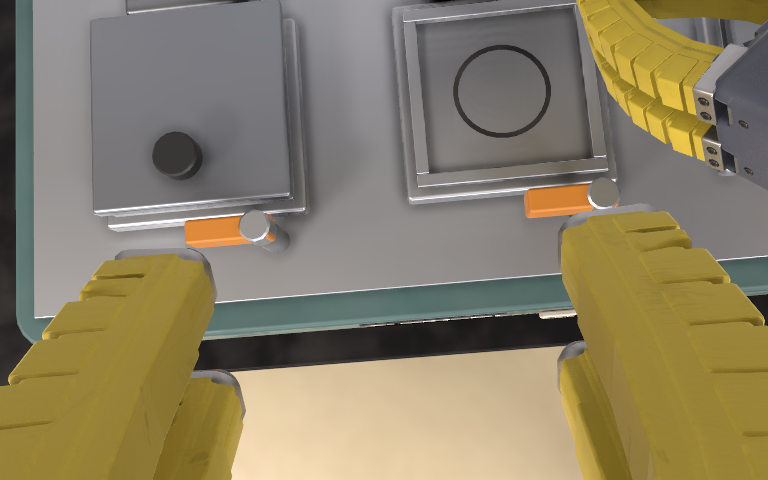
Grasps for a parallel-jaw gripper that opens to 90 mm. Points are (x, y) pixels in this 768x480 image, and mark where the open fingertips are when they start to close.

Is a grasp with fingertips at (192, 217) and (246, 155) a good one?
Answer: No

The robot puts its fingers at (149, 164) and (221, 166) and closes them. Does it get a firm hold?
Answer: Yes

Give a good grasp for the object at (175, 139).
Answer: [[161, 194], [210, 129]]

